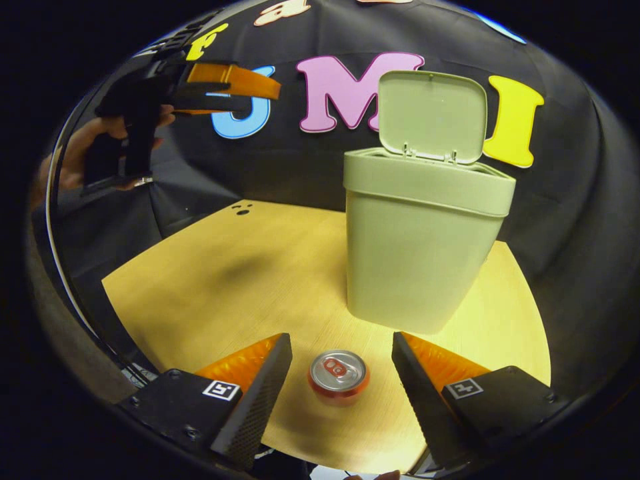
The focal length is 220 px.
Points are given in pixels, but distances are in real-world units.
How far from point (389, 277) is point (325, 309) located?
14.5 cm

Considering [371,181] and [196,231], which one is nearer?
[371,181]

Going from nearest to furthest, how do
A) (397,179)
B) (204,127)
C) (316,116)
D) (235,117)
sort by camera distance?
1. (397,179)
2. (316,116)
3. (235,117)
4. (204,127)

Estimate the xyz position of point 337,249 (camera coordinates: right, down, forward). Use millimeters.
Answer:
(43, 25, 526)

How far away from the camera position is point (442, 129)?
10.89 inches

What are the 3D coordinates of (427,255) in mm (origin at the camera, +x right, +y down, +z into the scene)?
(118, 19, 216)

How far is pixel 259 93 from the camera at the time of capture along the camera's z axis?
188 mm

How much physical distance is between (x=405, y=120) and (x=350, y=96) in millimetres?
239

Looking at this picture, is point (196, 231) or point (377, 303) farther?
point (196, 231)

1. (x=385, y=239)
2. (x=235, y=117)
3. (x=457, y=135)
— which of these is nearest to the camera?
(x=385, y=239)

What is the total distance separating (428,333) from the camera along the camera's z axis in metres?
0.276

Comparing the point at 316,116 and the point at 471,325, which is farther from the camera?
the point at 316,116

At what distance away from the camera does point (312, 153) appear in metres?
0.609

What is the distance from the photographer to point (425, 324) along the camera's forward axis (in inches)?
10.63

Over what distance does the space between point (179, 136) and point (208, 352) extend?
0.976m

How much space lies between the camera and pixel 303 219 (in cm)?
70.3

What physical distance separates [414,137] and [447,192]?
0.218 meters

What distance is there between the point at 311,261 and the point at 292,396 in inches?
13.01

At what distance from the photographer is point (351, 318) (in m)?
0.329

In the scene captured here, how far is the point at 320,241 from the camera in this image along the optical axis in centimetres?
56.6

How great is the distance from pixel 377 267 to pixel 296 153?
533 millimetres

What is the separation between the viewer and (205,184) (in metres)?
0.868

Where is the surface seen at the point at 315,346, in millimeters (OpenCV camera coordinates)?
(-10, 177, 281)
